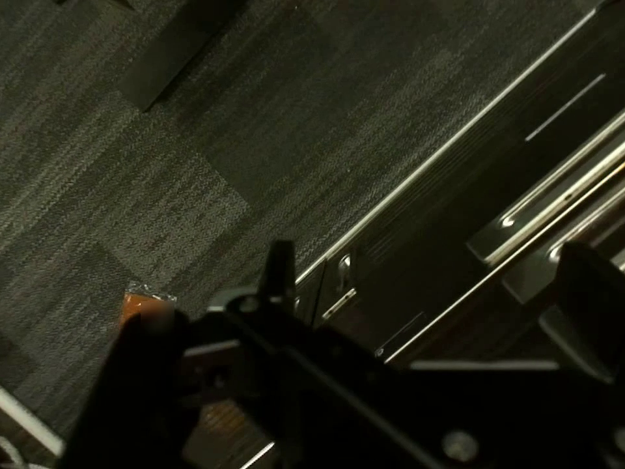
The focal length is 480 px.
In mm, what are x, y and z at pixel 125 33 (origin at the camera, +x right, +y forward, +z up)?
(-387, 1018, 417)

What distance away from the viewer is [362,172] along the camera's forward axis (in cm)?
103.1

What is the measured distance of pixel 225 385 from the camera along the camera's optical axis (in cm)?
11.7

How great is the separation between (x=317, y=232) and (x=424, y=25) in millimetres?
484

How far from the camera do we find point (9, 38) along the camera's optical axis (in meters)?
1.042

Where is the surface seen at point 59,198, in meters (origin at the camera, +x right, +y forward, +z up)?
(-0.558, 1.093, 0.078)

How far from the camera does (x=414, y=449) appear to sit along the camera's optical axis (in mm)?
68

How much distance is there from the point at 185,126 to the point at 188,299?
38.7 cm

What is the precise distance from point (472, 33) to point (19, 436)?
1410 mm

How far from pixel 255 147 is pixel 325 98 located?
18.2 centimetres

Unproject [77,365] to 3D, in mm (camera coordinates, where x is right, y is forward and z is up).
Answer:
(-557, 1171, -311)

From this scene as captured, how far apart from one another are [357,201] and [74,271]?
663 mm

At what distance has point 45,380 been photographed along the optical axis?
1184mm

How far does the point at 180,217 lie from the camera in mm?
1078

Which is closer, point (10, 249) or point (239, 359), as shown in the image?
point (239, 359)

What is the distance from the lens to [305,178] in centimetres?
104.3

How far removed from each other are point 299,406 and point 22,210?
1.198 metres

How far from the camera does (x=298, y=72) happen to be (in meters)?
1.000

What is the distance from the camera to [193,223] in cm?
107.9

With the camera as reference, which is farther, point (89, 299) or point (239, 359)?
point (89, 299)

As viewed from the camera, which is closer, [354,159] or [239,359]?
[239,359]
